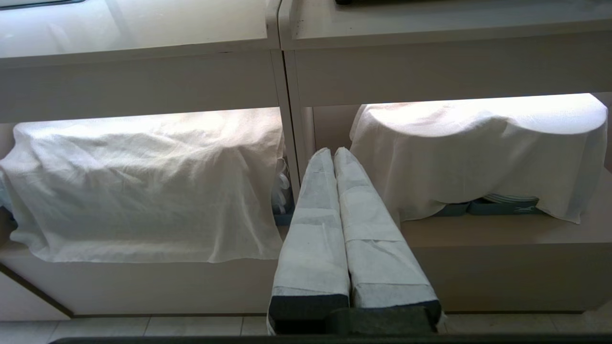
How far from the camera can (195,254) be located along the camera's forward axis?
30.31 inches

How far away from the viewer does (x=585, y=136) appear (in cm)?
61.3

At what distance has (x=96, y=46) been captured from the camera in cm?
43.5

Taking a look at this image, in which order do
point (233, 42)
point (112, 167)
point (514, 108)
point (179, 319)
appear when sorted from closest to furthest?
point (233, 42)
point (514, 108)
point (112, 167)
point (179, 319)

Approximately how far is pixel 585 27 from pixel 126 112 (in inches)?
25.42

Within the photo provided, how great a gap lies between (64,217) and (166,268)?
294mm

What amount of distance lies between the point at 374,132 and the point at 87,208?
0.746m

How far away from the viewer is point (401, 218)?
2.534 ft

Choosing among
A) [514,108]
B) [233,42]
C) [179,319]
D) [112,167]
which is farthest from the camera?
[179,319]

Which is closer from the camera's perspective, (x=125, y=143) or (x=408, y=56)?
(x=408, y=56)

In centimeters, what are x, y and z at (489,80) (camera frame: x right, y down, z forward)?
(25.8, -13.5, 43.9)

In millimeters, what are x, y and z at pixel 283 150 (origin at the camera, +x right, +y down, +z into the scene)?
(-57, -62, 745)

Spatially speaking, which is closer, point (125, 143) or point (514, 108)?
point (514, 108)

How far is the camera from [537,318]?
0.974 m

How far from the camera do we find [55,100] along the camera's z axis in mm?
475

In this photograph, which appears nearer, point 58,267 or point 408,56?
point 408,56

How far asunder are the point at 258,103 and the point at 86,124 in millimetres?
595

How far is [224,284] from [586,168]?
923 mm

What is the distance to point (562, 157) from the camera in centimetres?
63.6

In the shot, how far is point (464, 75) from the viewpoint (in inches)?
17.05

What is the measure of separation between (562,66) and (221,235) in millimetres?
711

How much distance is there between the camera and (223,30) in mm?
440

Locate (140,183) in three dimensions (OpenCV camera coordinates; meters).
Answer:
(-0.402, 0.018, 0.749)
